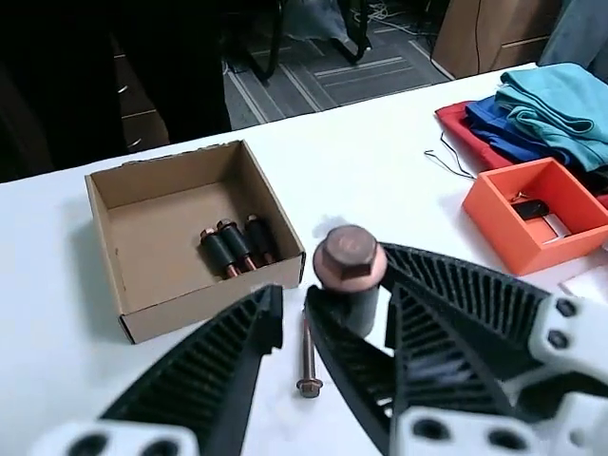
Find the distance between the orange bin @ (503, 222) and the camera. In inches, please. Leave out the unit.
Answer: 16.7
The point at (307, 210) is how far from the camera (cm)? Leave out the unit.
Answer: 45.3
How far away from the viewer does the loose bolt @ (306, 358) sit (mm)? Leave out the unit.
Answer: 349
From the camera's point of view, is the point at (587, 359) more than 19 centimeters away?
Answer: No
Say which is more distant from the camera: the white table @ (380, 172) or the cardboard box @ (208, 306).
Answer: white table
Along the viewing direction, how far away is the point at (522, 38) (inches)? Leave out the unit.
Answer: 65.1
